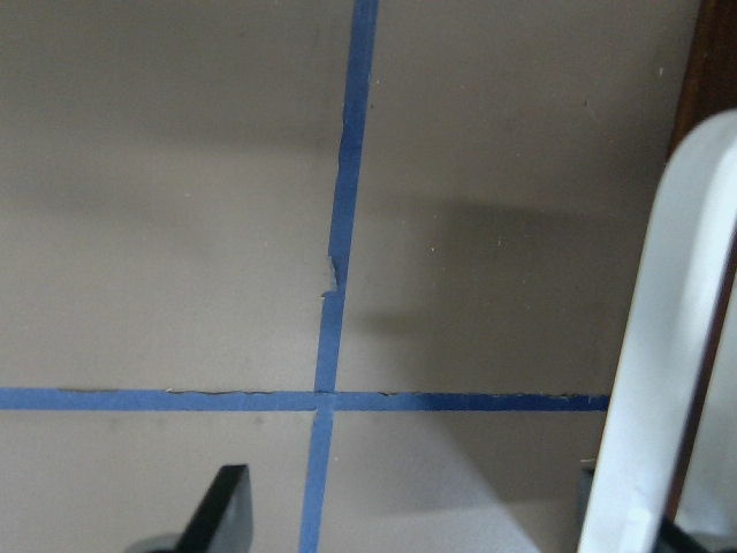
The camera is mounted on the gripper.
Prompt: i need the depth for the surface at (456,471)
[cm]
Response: Close to 28.5 centimetres.

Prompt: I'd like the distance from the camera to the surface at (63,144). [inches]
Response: Around 8.0 inches.

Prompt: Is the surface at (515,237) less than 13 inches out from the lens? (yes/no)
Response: Yes

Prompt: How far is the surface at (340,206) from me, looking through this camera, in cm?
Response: The depth is 23.5 centimetres.

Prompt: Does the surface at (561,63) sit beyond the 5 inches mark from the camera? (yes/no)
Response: Yes

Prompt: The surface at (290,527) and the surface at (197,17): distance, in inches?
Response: Just about 9.3 inches.

